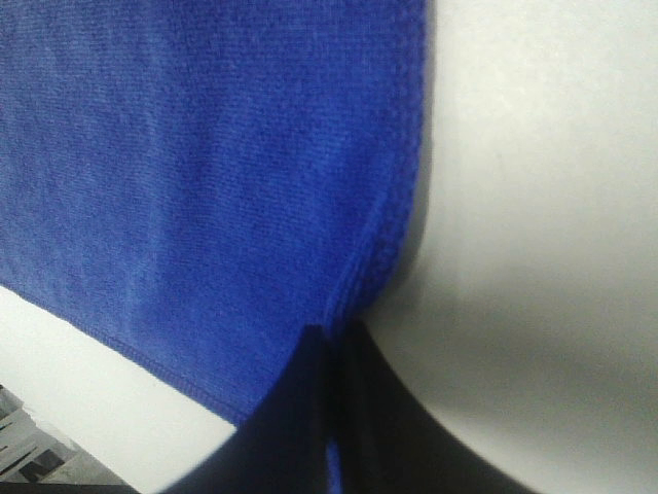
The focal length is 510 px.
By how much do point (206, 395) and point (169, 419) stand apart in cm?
4.3

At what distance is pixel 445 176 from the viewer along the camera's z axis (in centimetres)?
8.9

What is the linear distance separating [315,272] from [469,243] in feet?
0.129

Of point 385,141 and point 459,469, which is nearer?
point 459,469

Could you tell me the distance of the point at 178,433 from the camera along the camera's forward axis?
0.193 meters

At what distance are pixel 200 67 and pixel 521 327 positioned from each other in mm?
86

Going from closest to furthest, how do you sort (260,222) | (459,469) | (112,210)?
(459,469) → (260,222) → (112,210)

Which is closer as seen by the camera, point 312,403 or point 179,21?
point 312,403

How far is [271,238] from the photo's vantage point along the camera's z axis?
0.121m

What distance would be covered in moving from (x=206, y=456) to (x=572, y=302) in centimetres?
15.4

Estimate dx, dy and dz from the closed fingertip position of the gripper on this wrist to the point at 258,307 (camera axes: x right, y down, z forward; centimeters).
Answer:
(-1.8, -1.1, 1.2)

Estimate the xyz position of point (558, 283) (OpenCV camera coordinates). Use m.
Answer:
(0.037, 0.009, 0.084)

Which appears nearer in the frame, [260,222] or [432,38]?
[432,38]

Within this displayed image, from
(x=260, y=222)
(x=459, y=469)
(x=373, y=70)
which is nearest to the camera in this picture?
(x=459, y=469)

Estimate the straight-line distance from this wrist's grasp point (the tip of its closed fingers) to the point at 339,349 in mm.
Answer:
18

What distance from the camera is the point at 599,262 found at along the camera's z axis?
0.261 ft

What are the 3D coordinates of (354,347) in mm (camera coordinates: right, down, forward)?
(5, 24, 103)

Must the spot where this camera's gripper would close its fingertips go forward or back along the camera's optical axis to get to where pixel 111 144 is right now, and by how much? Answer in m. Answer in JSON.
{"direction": "forward", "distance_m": 0.026}

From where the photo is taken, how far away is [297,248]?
11.8 centimetres

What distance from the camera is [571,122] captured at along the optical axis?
0.247ft

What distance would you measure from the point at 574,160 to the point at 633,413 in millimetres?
43

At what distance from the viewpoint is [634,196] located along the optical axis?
0.243ft

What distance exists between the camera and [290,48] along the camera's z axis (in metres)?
0.102

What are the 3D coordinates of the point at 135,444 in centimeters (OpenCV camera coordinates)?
(-8.1, 9.0, 21.8)

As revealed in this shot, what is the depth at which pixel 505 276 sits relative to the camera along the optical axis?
0.088 metres

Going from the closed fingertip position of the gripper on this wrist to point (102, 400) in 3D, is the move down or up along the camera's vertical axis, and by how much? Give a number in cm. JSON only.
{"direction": "down", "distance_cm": 4.1}
